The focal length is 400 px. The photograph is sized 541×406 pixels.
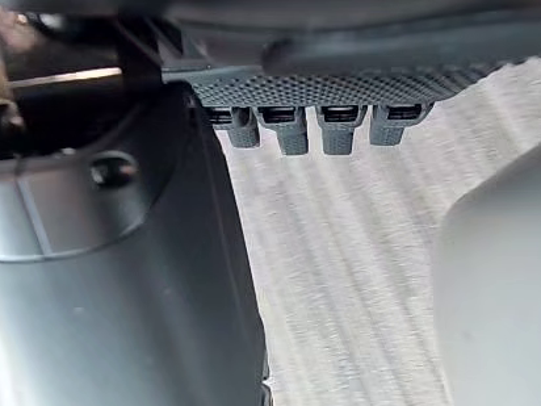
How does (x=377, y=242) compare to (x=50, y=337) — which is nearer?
(x=50, y=337)

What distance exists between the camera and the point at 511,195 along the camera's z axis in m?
0.140

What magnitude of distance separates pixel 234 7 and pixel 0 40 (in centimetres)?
2.9

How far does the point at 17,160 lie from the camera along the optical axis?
0.150 feet

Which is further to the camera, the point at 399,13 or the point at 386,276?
the point at 386,276

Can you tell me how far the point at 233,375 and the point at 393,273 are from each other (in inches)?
22.54

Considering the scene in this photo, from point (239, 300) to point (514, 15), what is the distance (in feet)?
0.193

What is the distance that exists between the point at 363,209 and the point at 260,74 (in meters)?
0.594

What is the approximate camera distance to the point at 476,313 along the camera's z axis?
0.135m

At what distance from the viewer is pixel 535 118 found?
1.758ft

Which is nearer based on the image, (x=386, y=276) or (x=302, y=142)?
(x=302, y=142)

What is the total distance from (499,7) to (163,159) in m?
0.047

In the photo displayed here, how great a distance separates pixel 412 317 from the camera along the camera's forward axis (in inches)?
22.67

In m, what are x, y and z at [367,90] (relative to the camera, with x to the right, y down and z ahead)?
(0.020, -0.023, 0.079)

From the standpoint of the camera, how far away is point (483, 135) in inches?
22.23

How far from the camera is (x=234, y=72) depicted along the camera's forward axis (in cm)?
6.6

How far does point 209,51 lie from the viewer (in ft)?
0.189

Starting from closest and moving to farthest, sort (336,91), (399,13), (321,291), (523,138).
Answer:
1. (399,13)
2. (336,91)
3. (523,138)
4. (321,291)

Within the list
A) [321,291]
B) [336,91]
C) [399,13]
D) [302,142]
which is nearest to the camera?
[399,13]

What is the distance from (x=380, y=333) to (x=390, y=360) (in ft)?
0.136

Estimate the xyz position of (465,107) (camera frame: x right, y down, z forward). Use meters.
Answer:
(0.295, -0.144, 0.584)

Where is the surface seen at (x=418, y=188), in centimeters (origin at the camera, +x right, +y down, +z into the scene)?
(23.0, -2.2, 60.0)

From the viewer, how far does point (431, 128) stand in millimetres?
604
